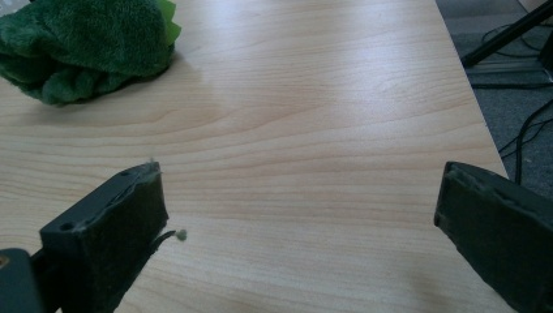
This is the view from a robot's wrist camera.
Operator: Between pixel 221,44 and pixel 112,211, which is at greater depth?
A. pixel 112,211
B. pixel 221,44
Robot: B
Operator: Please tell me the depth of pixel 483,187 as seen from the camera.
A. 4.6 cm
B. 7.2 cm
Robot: B
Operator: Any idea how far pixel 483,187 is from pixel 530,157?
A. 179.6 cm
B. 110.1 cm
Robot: B
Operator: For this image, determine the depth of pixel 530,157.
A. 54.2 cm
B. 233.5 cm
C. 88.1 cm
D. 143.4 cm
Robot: C
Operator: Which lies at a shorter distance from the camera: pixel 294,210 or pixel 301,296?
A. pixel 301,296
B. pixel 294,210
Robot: A
